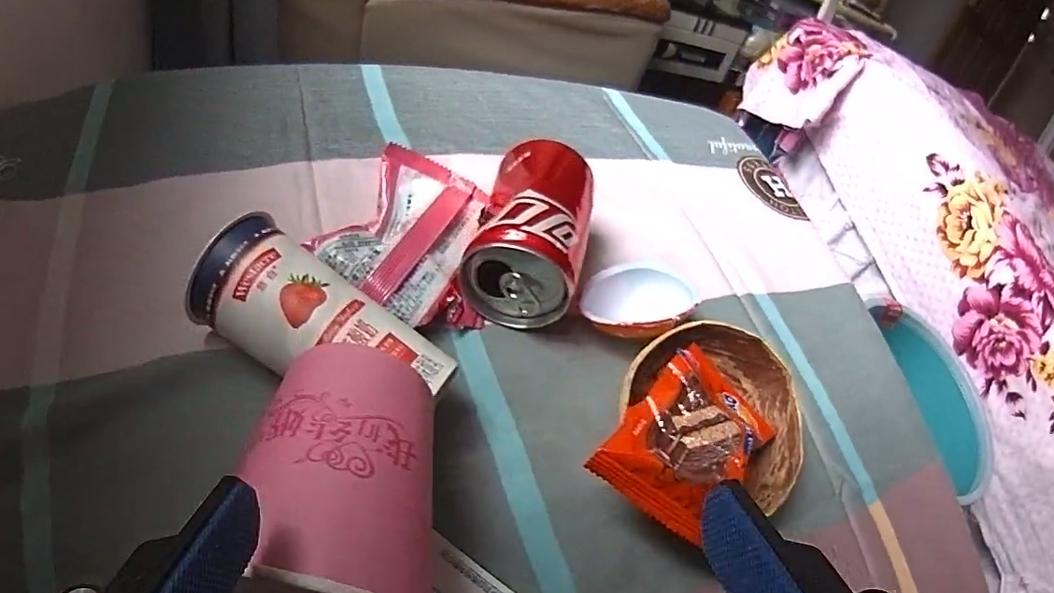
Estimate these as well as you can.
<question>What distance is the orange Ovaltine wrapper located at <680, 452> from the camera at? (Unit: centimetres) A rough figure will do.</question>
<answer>21 cm</answer>
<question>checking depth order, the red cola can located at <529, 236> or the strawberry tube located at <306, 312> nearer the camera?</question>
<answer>the strawberry tube</answer>
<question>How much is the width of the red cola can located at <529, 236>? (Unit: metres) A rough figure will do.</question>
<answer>0.05 m</answer>
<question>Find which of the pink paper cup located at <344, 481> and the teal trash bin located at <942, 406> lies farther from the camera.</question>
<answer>the teal trash bin</answer>
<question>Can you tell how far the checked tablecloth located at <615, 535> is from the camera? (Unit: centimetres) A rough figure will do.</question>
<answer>23 cm</answer>
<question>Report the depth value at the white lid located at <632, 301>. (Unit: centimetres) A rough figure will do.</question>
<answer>30 cm</answer>
